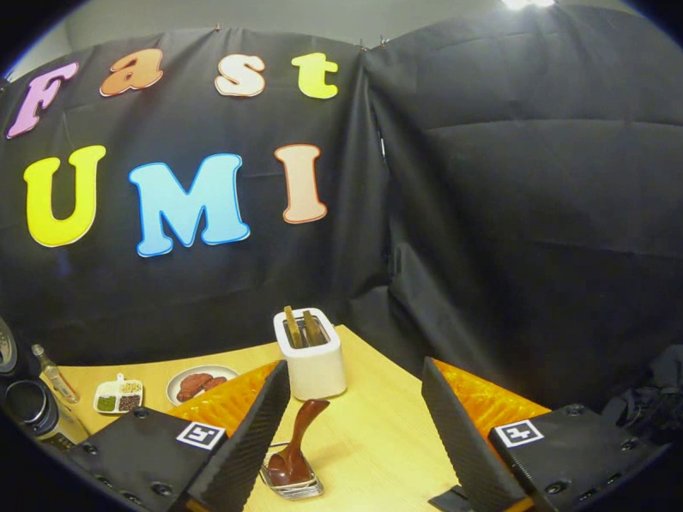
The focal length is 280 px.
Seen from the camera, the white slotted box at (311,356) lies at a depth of 495 millimetres.
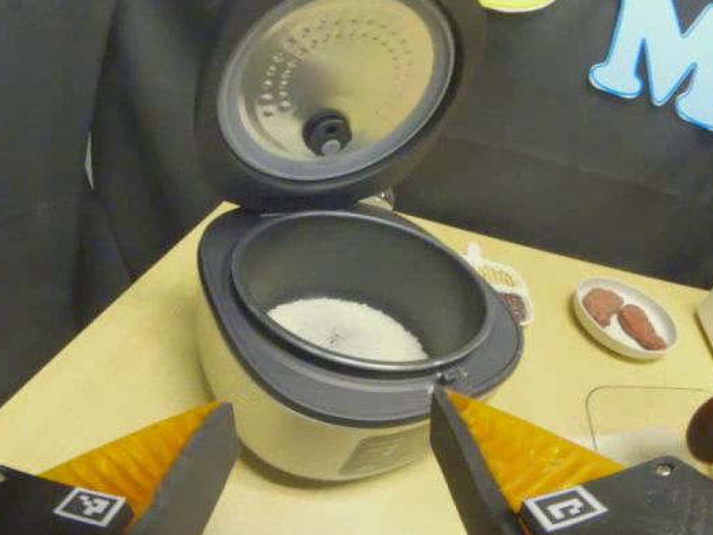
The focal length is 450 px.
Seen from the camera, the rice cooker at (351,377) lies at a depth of 281 millimetres.
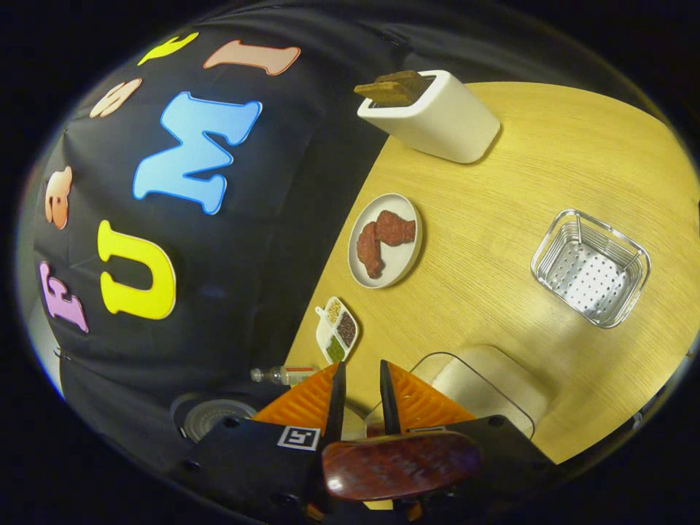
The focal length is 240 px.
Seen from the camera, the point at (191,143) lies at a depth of 446 millimetres.
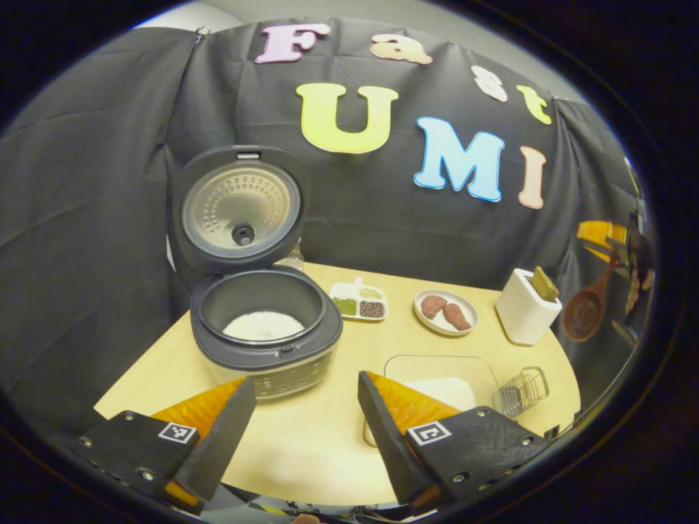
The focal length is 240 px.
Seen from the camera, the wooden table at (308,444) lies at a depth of 258 millimetres.
